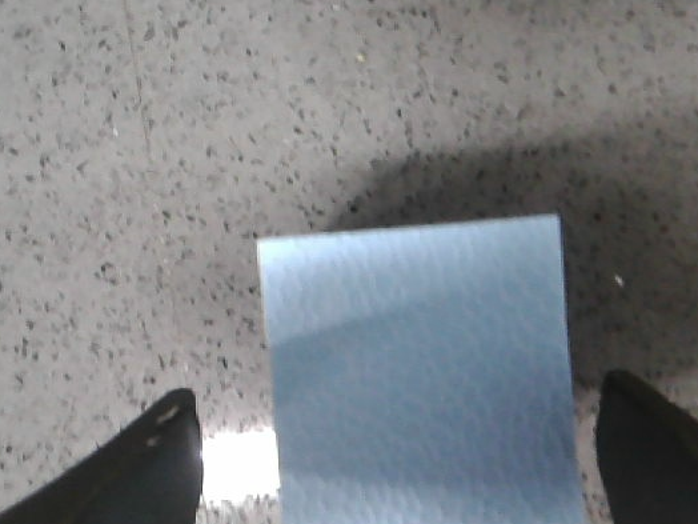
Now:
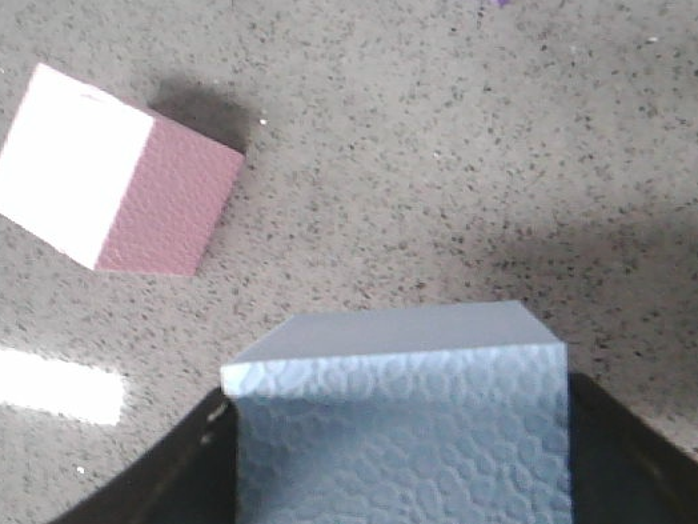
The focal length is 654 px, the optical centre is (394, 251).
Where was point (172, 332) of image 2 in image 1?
out of view
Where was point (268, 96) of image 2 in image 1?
out of view
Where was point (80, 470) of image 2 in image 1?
out of view
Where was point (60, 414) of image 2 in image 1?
out of view
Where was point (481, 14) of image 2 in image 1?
out of view
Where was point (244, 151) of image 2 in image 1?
out of view
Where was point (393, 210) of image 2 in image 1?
out of view
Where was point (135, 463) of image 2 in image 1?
on the gripper
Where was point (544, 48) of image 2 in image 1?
out of view
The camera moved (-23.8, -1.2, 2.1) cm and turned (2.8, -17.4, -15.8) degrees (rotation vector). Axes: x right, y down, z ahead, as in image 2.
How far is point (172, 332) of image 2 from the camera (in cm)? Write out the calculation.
Same point in image 1: out of view, so can't triangulate
Depth ≈ 29.7 cm
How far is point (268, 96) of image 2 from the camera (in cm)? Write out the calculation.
Same point in image 1: out of view, so can't triangulate
Depth ≈ 29.1 cm
